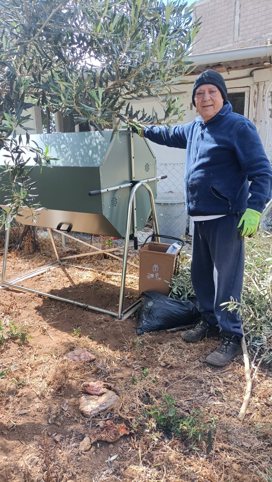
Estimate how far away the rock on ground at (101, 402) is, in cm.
208.6
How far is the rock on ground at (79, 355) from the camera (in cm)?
260.7
